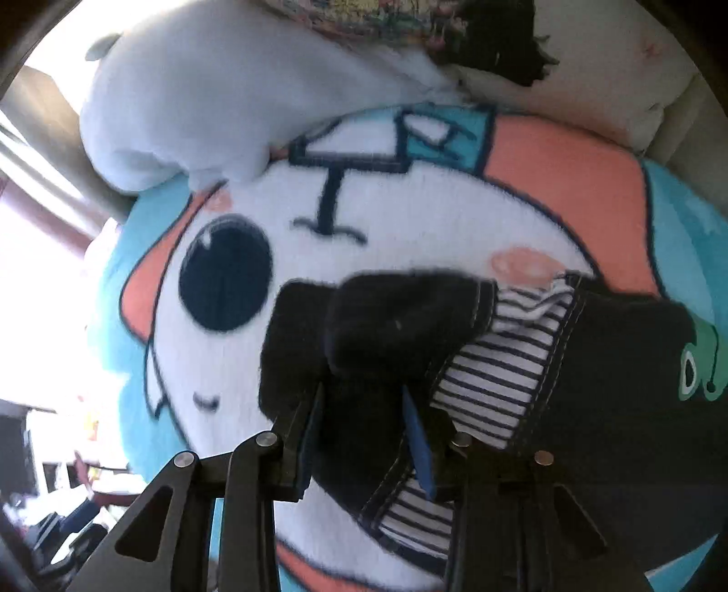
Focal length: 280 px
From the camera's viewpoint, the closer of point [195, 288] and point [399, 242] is point [399, 242].
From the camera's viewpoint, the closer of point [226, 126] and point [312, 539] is point [312, 539].
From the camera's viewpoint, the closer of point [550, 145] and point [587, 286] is point [587, 286].
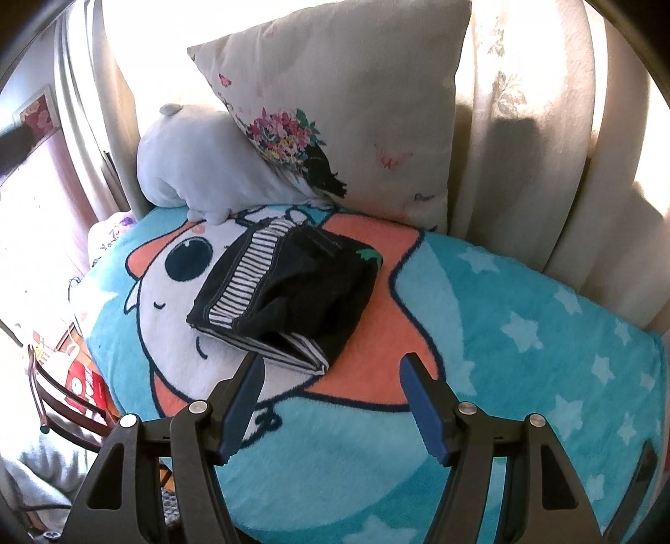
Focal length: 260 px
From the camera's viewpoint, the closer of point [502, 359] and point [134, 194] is point [502, 359].
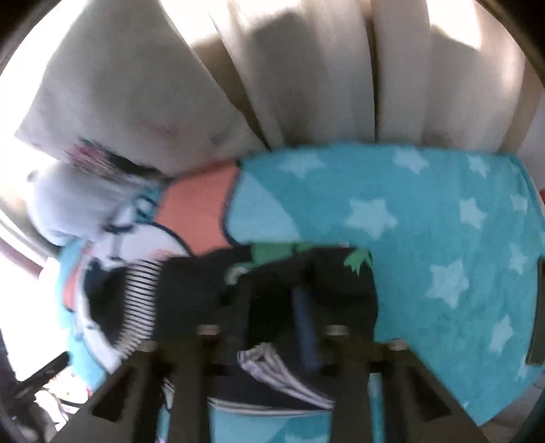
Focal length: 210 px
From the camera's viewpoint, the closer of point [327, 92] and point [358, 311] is point [358, 311].
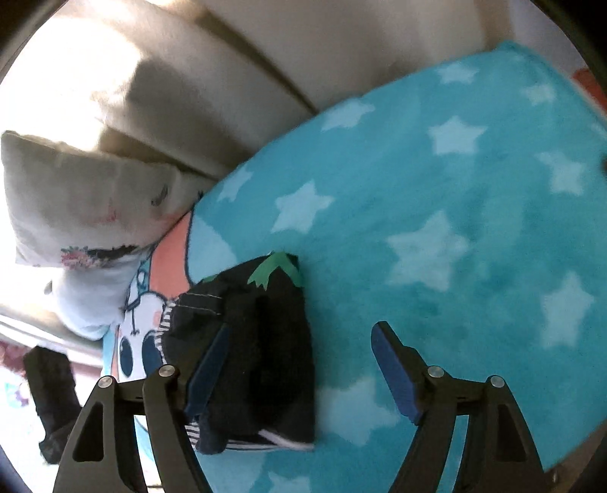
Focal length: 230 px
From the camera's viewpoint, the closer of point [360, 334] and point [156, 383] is point [156, 383].
